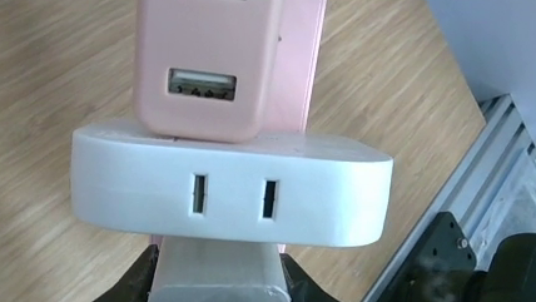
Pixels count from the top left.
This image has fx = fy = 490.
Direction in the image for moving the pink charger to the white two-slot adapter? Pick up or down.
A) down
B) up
A
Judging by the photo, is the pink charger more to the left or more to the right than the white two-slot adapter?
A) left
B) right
A
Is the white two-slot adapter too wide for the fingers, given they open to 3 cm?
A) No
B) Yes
A
